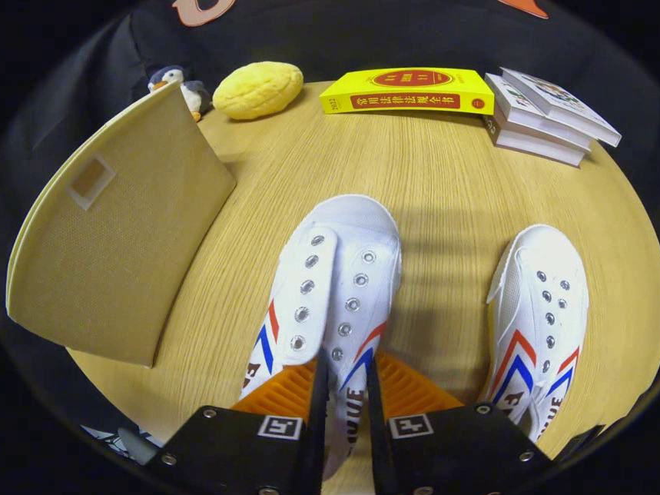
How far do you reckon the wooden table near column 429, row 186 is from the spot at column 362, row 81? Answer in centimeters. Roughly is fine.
27 centimeters
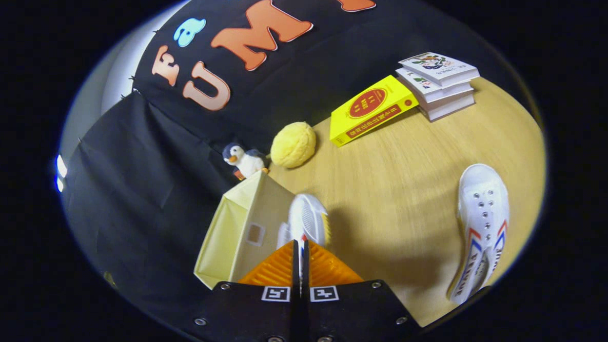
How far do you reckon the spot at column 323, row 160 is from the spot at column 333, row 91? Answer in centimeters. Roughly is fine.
36 centimeters
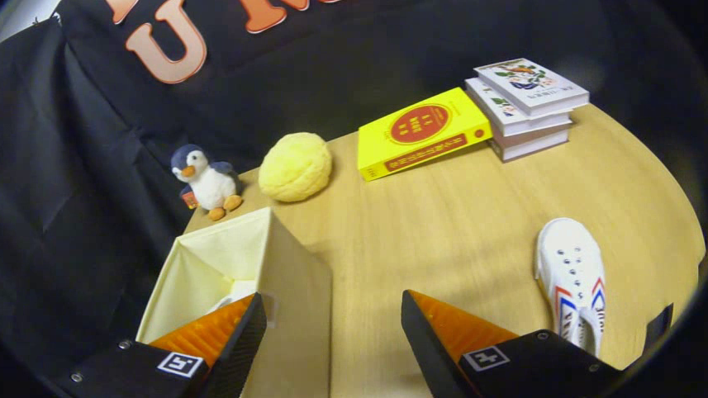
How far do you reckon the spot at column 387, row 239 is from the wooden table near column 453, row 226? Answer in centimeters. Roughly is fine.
10 centimeters
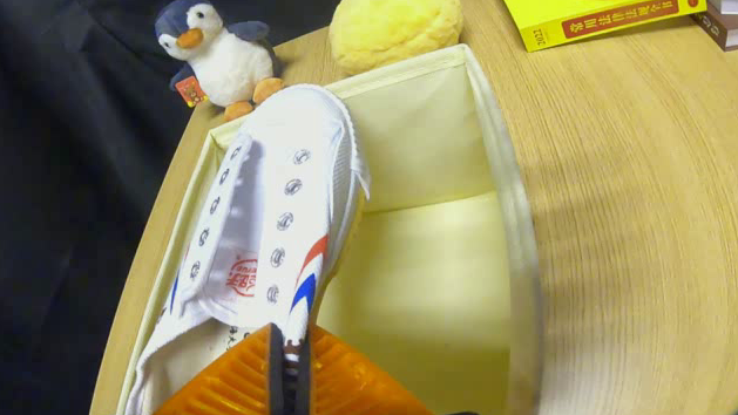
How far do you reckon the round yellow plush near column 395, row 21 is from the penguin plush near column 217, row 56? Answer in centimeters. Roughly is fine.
27 centimeters
